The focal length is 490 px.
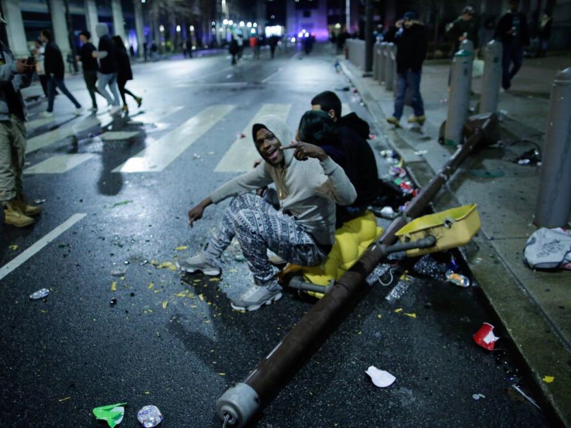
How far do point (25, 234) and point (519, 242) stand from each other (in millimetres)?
4556

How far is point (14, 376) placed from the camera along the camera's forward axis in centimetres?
277

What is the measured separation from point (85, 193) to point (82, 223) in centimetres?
111

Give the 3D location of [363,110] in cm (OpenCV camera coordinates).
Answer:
(188, -252, 1204)

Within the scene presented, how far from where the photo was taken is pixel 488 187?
5438 millimetres

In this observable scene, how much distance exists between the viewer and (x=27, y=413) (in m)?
2.49

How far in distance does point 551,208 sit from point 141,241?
3.58 metres

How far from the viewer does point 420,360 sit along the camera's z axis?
2.92 metres

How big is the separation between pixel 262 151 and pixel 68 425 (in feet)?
6.23

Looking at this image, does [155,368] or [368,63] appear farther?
[368,63]

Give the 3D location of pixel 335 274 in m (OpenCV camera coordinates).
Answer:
(0.36, 0.44, 3.61)

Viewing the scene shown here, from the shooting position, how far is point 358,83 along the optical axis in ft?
54.6

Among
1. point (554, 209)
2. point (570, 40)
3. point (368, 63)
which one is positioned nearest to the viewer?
point (554, 209)

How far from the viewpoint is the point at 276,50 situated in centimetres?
5784

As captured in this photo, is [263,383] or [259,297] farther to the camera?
[259,297]

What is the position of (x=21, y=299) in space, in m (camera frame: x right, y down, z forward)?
(-2.00, 0.65, 3.61)

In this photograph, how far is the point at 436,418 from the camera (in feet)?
8.12

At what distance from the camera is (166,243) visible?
4.56 metres

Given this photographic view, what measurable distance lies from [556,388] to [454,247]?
4.86 ft

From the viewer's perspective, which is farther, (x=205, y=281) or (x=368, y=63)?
(x=368, y=63)

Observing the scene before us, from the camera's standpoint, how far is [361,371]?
283 centimetres

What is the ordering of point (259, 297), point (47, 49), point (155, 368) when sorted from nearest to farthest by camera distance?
point (155, 368) < point (259, 297) < point (47, 49)

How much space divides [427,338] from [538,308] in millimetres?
714
